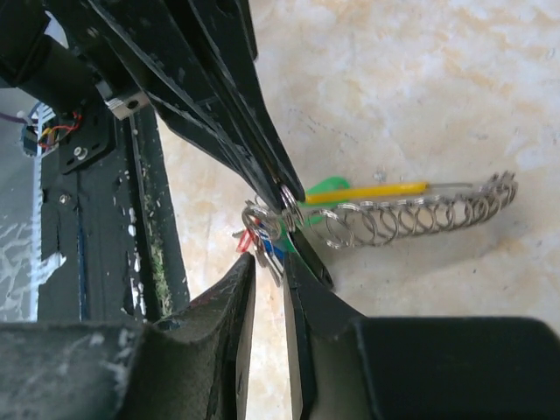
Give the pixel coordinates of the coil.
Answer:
(411,219)

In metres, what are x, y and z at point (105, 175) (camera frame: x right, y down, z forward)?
(-0.175, -0.038, 0.342)

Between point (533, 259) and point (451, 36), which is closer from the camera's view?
point (533, 259)

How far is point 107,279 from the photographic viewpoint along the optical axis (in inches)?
11.68

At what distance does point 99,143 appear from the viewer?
35.1 cm

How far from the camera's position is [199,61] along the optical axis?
119 mm

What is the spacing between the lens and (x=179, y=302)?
0.28m

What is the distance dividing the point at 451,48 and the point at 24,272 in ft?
1.39

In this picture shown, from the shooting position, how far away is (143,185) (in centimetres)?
34.1

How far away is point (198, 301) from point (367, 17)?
0.923 ft

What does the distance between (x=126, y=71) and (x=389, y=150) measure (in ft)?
0.55

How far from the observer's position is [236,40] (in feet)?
0.40

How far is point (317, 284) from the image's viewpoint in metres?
0.10

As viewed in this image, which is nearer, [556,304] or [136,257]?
[556,304]

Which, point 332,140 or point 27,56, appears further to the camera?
point 27,56

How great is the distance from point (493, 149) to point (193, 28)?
0.19m

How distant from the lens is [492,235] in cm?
19.5

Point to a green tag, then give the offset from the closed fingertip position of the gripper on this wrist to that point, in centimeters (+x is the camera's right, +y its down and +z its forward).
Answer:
(328, 185), offset (3.8, -3.9, 9.6)

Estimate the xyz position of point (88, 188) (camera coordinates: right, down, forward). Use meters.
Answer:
(-0.193, -0.025, 0.344)
